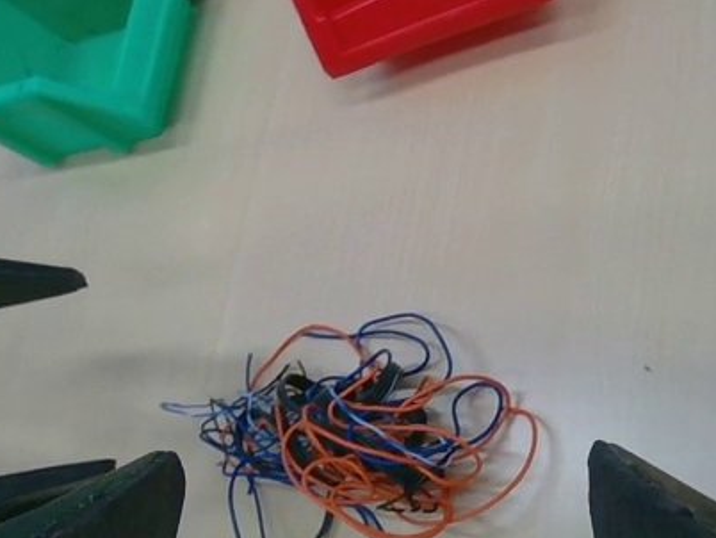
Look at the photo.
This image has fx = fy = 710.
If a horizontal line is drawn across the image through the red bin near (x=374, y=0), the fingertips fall below it.
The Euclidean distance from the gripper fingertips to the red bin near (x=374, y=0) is 9.9 inches.
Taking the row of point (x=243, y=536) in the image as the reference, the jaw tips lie above it.
